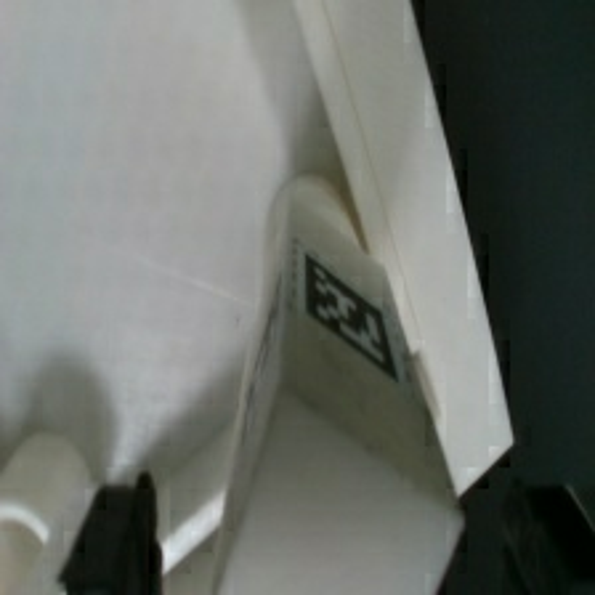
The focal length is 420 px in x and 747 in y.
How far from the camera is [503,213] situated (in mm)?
156

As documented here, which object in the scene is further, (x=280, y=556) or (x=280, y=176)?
(x=280, y=176)

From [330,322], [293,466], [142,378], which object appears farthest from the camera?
[142,378]

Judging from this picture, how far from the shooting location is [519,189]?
0.155 m

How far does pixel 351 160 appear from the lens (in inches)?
4.82

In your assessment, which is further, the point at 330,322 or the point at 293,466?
the point at 330,322

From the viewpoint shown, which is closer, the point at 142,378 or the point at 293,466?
the point at 293,466

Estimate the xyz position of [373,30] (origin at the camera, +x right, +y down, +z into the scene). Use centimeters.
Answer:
(2.0, -4.1, 11.5)

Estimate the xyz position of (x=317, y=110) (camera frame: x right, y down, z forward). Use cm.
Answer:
(0.5, -3.5, 14.4)

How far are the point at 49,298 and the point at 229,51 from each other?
83 millimetres

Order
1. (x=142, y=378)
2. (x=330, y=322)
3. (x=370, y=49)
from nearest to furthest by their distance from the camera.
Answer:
(x=330, y=322), (x=370, y=49), (x=142, y=378)

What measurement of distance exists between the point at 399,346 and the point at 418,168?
0.040m

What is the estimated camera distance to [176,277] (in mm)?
153

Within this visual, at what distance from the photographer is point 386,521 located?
0.216 feet

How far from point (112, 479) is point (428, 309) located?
12.6 centimetres

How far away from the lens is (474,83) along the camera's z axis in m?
0.146

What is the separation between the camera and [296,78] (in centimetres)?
14.2

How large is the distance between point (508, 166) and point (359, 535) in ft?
0.388

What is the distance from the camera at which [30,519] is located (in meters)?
0.144

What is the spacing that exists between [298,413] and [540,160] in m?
0.131

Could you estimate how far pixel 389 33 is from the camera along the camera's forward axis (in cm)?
11.6

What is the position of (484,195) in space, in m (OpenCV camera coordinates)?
(0.067, -0.020, 0.154)
